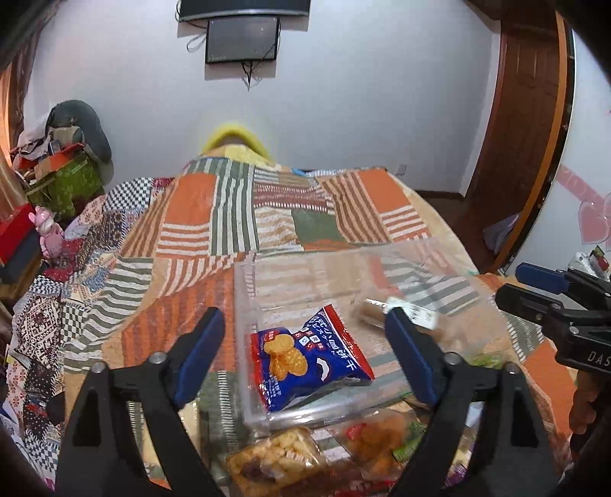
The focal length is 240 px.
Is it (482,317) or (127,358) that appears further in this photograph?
(482,317)

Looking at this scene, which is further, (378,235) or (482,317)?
(378,235)

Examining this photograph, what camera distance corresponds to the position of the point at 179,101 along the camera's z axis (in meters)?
1.024

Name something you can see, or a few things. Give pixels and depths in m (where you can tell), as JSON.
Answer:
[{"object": "clear plastic bin", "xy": [244, 328]}, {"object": "patchwork blanket", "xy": [229, 214], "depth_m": 0.501}, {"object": "blue biscuit packet", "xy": [311, 363], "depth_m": 0.167}, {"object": "clear-wrapped brown bread roll", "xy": [376, 311]}, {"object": "wooden door", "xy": [530, 114]}, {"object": "fried-snack pack", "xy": [275, 458]}]

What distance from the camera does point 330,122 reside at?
4.426 ft

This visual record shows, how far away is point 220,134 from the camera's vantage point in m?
1.217

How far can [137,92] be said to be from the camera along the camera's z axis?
0.881 m

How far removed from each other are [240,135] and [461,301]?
137.9 centimetres

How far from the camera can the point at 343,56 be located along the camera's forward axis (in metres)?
1.060

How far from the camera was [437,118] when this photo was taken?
143.6 cm

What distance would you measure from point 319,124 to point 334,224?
1089 mm

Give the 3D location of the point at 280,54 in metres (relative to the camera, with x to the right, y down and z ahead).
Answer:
(-0.147, -1.096, 0.999)

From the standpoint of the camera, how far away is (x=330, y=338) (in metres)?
0.197

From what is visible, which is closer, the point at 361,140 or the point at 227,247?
the point at 227,247

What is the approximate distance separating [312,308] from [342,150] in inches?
57.03

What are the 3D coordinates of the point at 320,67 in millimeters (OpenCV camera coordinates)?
(81, -1070, 1091)

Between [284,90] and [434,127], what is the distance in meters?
1.196

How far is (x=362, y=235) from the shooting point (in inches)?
20.53
